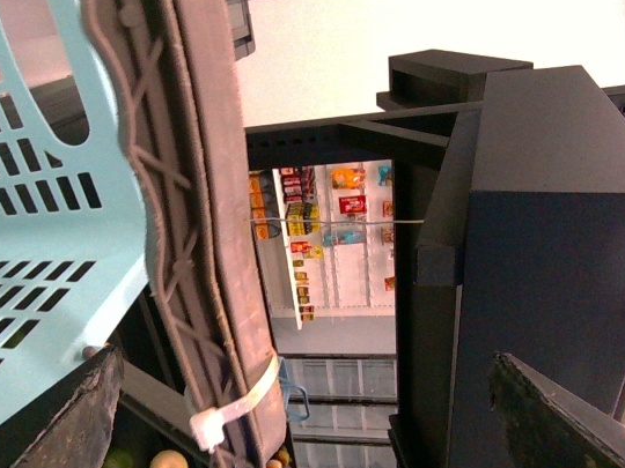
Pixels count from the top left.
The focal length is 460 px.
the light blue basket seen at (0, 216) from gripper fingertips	29.2 centimeters
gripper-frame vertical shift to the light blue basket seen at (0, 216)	5.8 centimeters down
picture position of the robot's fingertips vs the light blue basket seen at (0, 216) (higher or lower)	lower
